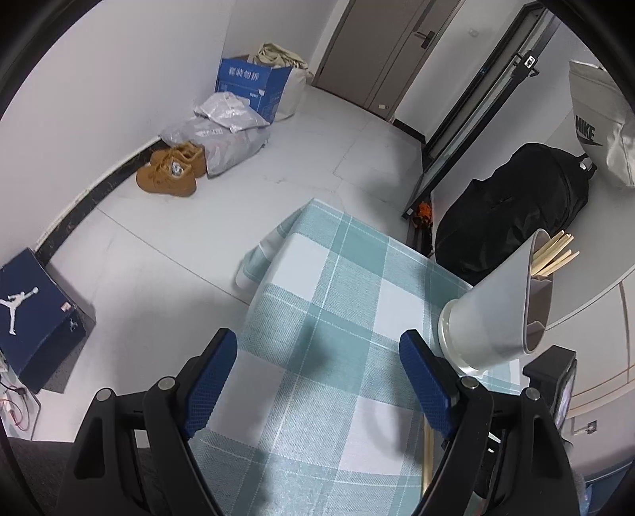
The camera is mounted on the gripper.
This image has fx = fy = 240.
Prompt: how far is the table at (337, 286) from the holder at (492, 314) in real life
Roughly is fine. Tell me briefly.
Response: I get 17 centimetres.

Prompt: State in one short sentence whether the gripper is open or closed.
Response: The gripper is open.

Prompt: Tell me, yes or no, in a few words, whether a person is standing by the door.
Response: No, nobody is there.

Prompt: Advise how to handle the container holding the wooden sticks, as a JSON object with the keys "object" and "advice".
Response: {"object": "container with wooden sticks", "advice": "Grip it gently and keep it upright so the sticks do not fall out."}

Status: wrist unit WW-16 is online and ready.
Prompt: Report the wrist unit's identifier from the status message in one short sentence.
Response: The wrist unit's identifier is WW-16.

